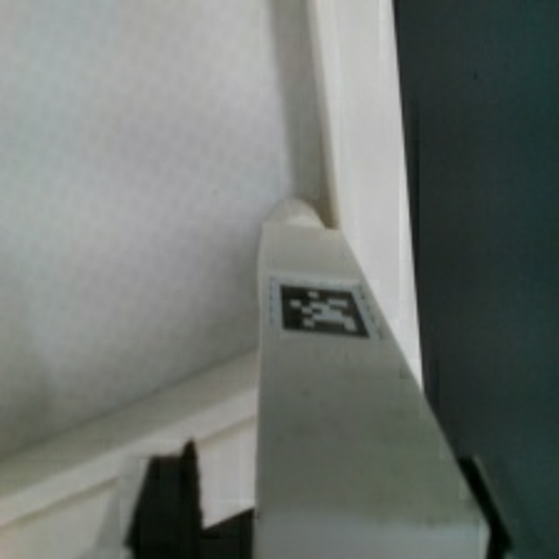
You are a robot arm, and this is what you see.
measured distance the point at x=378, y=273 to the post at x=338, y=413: 9 centimetres
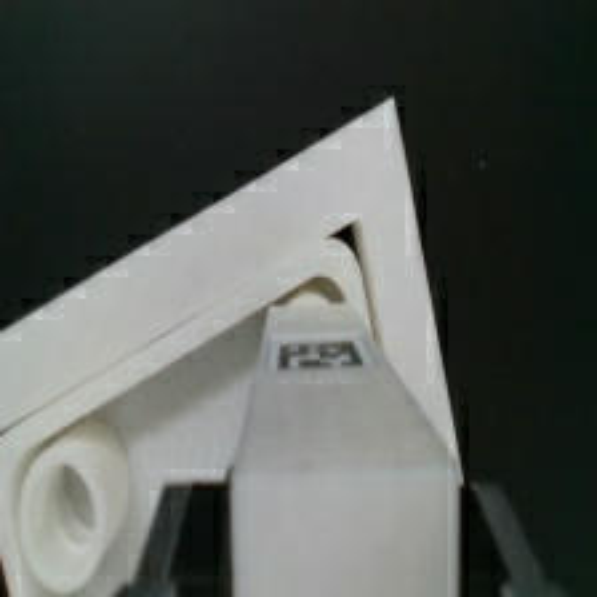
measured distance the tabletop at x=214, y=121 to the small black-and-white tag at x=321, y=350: 11 centimetres
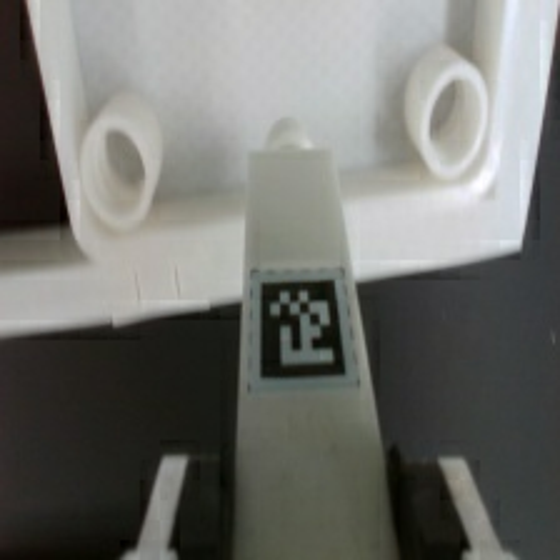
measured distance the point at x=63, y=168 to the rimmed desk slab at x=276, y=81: 10 centimetres
